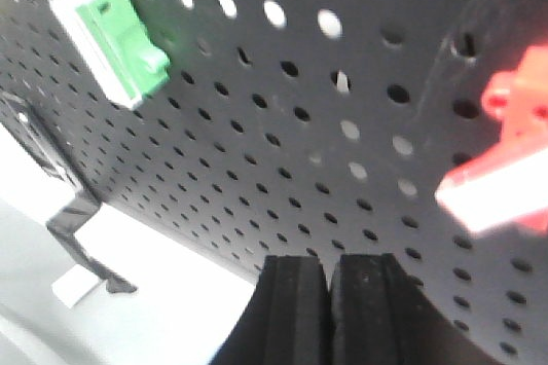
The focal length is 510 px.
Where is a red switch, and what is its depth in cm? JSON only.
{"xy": [543, 158], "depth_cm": 9.7}
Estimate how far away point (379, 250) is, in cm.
19.0
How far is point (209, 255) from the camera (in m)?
0.309
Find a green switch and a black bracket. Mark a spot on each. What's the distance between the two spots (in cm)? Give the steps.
Green switch: pixel (113, 35), depth ≈ 16.2 cm
Black bracket: pixel (72, 212), depth ≈ 37.6 cm
Gap across the image ≈ 14.4 cm
Depth gap = 37.6 - 16.2 = 21.4 cm
Distance = √(gap across the image² + depth gap²) = √(14.4² + 21.4²) = 25.8 cm
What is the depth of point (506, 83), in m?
0.105
